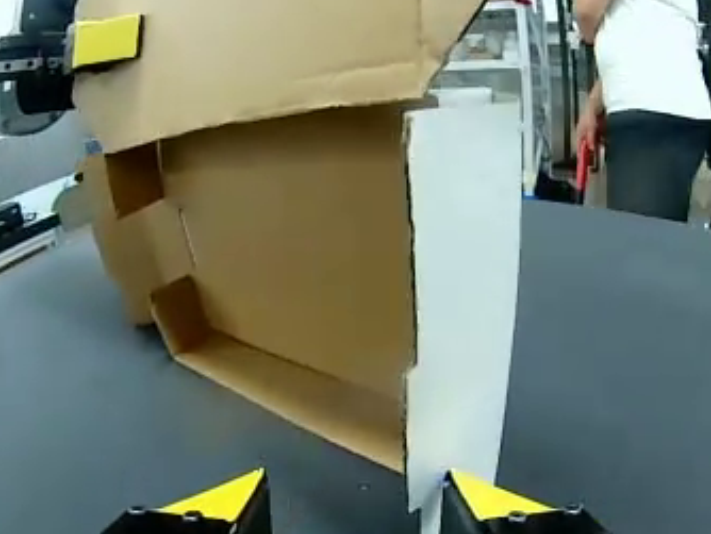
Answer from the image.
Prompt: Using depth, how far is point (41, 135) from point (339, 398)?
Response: Somewhere around 309.1 centimetres.

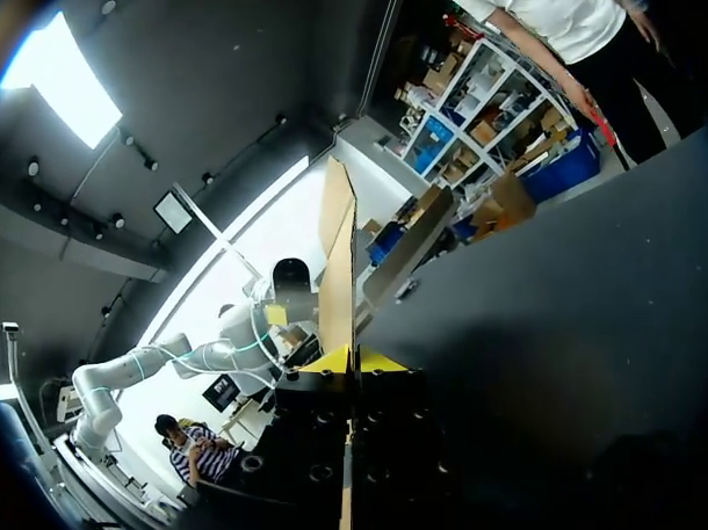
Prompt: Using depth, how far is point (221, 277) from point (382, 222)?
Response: Somewhere around 251.8 centimetres.

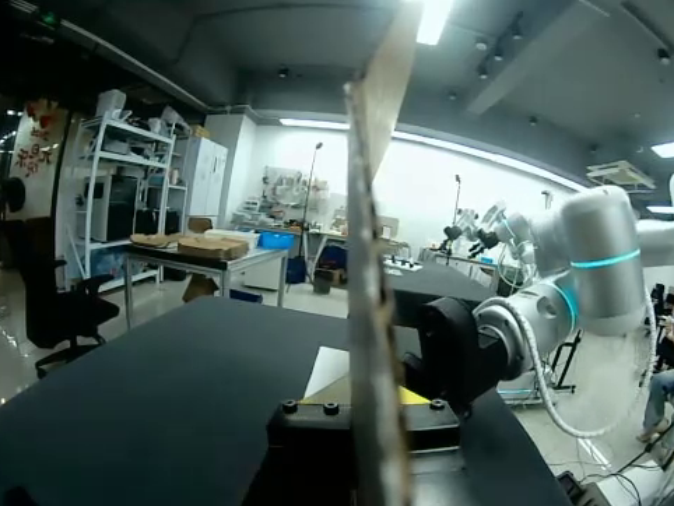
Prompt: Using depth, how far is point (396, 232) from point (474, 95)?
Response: Somewhere around 249.7 centimetres.

